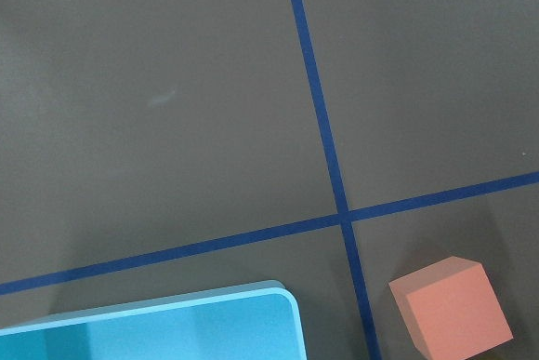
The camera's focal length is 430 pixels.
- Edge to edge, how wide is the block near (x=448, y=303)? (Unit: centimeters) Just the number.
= 7.3
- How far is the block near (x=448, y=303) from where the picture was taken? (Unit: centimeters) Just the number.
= 33.0
